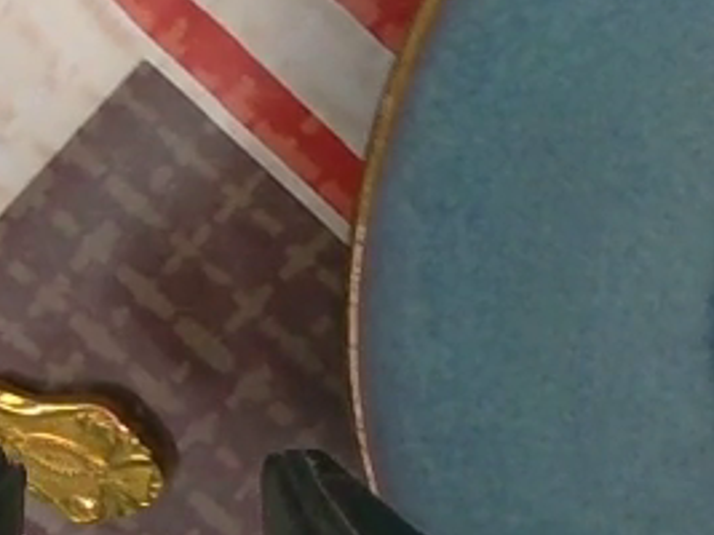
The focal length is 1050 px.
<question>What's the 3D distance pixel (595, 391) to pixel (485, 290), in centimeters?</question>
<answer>2.7 cm</answer>
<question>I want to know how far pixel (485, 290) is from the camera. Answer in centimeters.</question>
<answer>16.1 cm</answer>
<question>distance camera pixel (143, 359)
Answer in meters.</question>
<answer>0.186 m</answer>
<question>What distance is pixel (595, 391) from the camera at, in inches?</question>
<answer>6.8 in</answer>
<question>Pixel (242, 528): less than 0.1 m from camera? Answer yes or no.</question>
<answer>No</answer>
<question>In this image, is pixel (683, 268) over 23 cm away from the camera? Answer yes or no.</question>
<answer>No</answer>
